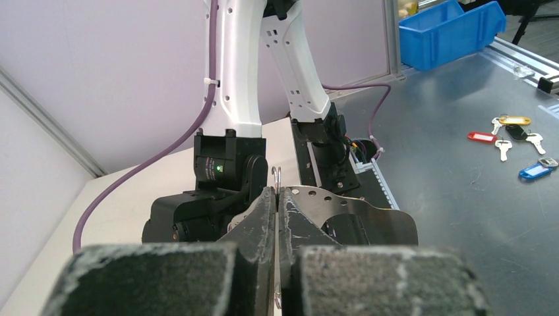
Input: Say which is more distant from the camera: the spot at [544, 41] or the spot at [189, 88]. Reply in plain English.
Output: Looking at the spot at [544, 41] and the spot at [189, 88], the one further back is the spot at [544, 41].
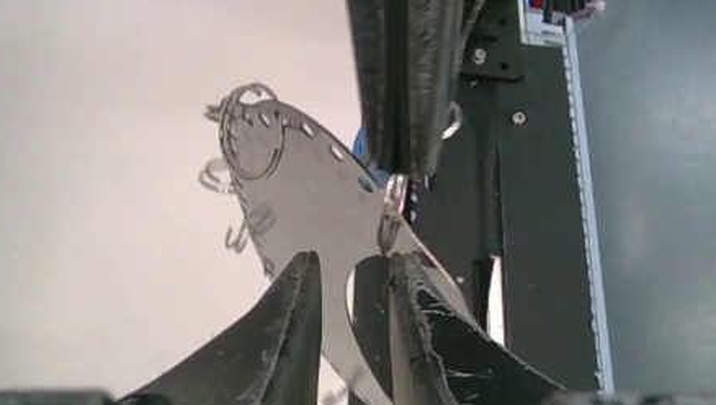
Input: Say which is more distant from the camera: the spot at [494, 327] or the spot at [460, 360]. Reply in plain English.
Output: Looking at the spot at [494, 327] and the spot at [460, 360], the one further back is the spot at [494, 327].
